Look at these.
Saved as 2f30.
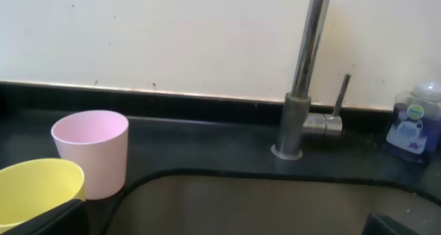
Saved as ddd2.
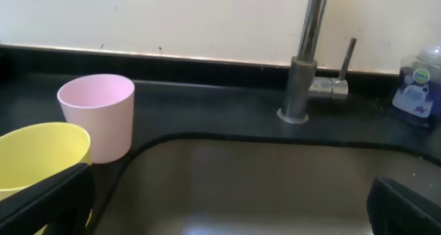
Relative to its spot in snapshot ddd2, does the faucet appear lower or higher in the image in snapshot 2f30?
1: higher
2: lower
2
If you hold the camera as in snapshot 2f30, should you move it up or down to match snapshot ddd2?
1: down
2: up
1
